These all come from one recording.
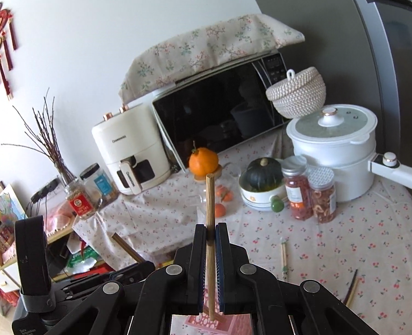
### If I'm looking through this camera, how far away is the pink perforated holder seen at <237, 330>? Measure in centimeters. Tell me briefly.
Around 22.0 cm.

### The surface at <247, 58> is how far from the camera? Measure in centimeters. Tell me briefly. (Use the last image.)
Maybe 55.8 cm.

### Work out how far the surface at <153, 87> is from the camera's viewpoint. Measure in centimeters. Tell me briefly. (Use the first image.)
Roughly 50.3 cm.

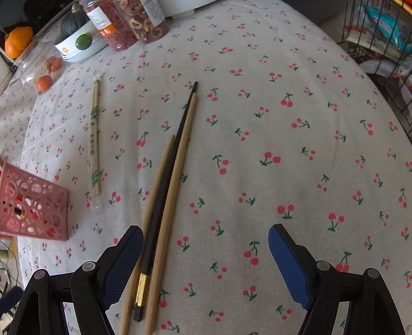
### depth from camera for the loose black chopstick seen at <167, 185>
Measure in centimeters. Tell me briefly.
Close to 16.2 cm.

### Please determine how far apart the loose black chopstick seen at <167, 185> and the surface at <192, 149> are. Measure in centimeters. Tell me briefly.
Approximately 3.9 cm.

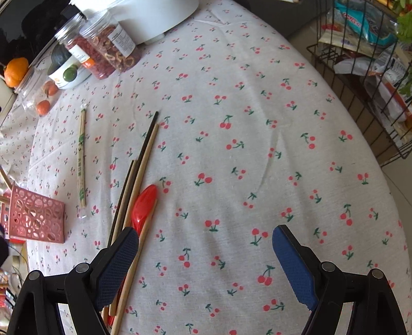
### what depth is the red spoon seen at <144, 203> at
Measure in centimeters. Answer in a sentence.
Its depth is about 18.5 cm.

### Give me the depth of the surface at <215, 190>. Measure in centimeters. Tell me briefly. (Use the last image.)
Close to 17.7 cm.

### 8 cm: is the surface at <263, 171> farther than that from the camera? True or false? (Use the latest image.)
true

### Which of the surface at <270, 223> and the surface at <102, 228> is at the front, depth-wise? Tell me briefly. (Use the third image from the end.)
The surface at <270, 223>.

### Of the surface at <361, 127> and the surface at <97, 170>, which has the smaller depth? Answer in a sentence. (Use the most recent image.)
The surface at <97, 170> is in front.

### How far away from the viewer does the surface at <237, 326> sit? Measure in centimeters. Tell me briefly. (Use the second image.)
Roughly 11.3 cm.

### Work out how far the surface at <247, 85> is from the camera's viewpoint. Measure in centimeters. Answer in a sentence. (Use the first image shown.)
The camera is 59.7 cm from the surface at <247, 85>.

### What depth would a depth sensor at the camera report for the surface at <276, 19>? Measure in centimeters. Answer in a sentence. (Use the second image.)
I'd say 20.7 cm.

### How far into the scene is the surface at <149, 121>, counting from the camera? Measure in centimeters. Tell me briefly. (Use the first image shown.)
68.9 cm, roughly.

